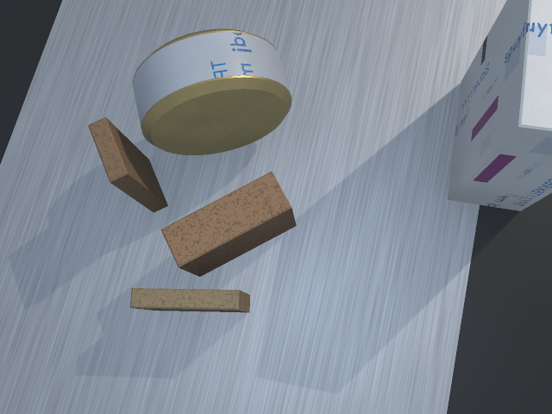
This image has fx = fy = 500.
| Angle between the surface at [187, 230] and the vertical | 90° |
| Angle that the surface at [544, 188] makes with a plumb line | 0° |
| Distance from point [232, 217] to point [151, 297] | 0.06 meters |
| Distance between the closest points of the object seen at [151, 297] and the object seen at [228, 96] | 0.08 meters |
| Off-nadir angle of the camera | 15° |
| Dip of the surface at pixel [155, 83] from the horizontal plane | 33° |
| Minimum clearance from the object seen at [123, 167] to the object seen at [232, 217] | 0.03 meters |
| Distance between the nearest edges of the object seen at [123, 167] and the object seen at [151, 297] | 0.05 meters |
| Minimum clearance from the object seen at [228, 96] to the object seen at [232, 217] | 0.04 meters |
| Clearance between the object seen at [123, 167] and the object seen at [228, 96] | 0.01 meters |
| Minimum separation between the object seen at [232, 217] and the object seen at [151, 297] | 0.01 meters |
